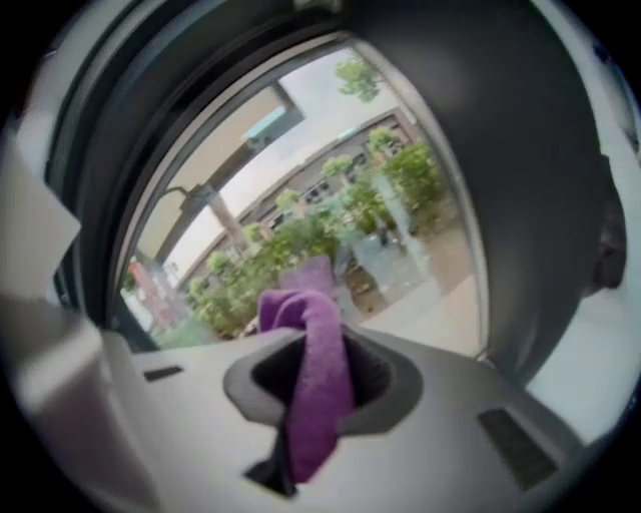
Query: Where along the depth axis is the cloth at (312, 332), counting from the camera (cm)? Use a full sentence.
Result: The cloth at (312, 332) has a depth from the camera of 9.3 cm.
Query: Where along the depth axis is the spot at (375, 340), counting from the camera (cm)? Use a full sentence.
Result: The spot at (375, 340) has a depth from the camera of 7.8 cm.
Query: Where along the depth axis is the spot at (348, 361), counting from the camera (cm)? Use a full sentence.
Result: The spot at (348, 361) has a depth from the camera of 8.6 cm.
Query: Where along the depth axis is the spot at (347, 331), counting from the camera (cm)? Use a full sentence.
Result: The spot at (347, 331) has a depth from the camera of 9.4 cm.
